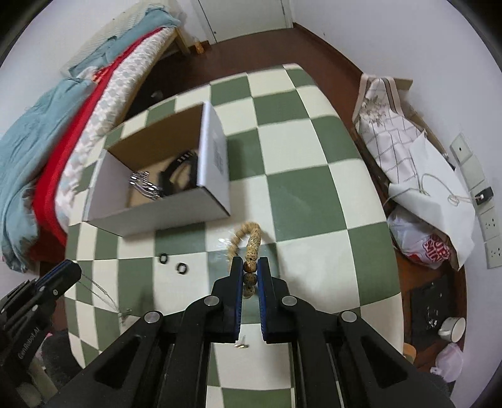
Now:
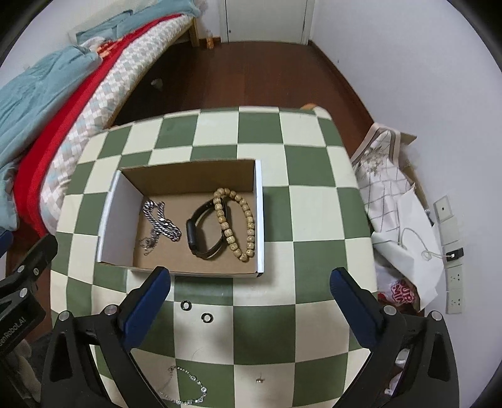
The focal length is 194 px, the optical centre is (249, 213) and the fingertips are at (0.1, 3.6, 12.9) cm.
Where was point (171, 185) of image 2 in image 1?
[149, 152]
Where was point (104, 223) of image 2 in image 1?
[92, 192]
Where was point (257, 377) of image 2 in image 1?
[240, 342]
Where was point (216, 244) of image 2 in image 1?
[184, 188]
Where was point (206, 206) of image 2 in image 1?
[178, 160]
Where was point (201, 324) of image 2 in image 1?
[177, 276]
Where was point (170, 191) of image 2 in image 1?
[152, 160]
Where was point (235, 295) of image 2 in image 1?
[208, 238]
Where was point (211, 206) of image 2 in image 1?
[183, 159]
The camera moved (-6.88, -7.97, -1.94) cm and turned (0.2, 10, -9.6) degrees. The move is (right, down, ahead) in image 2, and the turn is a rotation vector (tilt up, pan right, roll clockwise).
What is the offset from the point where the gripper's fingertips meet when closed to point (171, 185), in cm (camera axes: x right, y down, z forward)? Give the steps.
Same point in image 1: (149, 152)
Lens distortion: too large to triangulate
Depth by eye ≈ 24.3 cm
Right of the camera ≈ -10.4 cm
Down from the camera ≈ -3.8 cm
Offset = (right, down, depth) - fingertips = (-10.4, -3.8, 24.3) - (0.1, 3.6, 12.9) = (-10.5, -7.4, 11.4) cm
Is that point where the fingertips would close? no
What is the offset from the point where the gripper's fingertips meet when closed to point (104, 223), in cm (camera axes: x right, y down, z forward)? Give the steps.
Same point in image 1: (92, 192)
Lens distortion: too large to triangulate
Depth by eye ≈ 17.6 cm
Right of the camera ≈ -16.6 cm
Down from the camera ≈ 1.2 cm
Offset = (right, down, depth) - fingertips = (-16.6, 1.2, 17.6) - (0.1, 3.6, 12.9) = (-16.7, -2.4, 4.7) cm
Is that point where the fingertips would close? no
